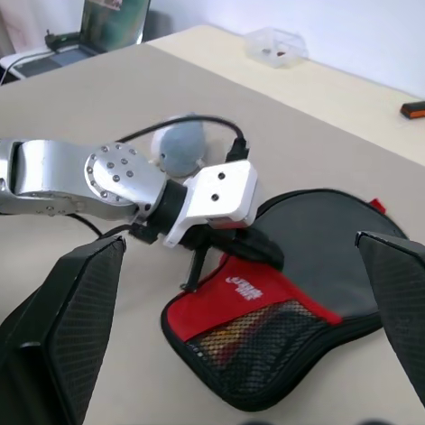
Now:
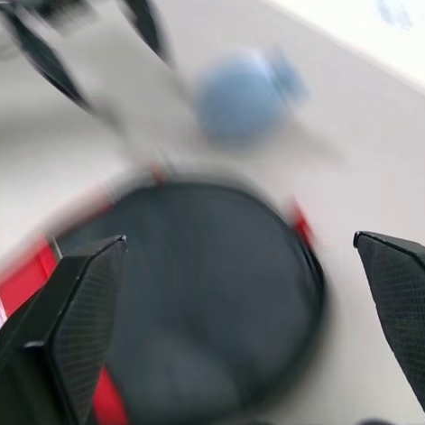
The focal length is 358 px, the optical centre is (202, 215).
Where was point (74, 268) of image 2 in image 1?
on the gripper
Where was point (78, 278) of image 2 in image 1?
on the gripper
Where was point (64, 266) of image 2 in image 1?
on the gripper
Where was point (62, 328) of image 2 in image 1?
on the gripper
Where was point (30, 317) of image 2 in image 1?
on the gripper
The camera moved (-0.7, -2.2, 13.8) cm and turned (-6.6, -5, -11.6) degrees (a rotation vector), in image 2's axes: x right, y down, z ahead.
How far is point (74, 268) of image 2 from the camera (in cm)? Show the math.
Match in image 1: it moves with the camera, so can't triangulate
Depth by eye ≈ 7.5 cm
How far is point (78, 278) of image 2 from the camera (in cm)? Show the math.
Match in image 1: it moves with the camera, so can't triangulate
Depth by eye ≈ 7.2 cm
